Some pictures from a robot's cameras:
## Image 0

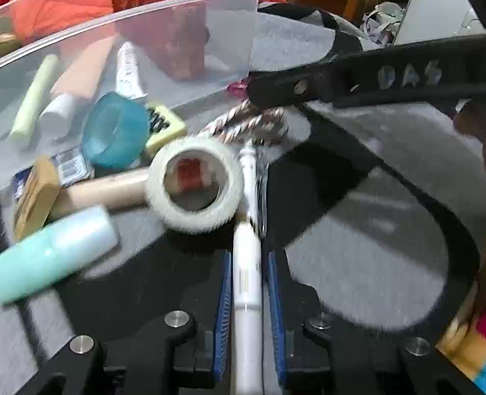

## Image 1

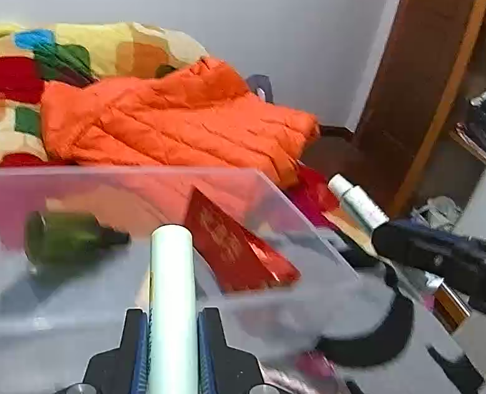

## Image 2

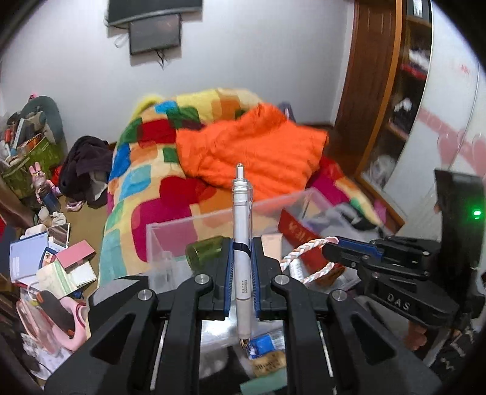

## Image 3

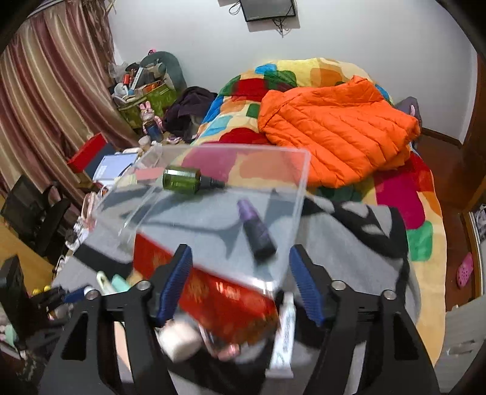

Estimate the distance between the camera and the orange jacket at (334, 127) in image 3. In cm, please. 38.2
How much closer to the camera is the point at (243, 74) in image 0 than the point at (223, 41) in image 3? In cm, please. 97.0
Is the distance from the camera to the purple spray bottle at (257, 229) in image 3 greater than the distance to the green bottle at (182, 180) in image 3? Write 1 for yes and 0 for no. 0
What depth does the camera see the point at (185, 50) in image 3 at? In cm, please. 129.1
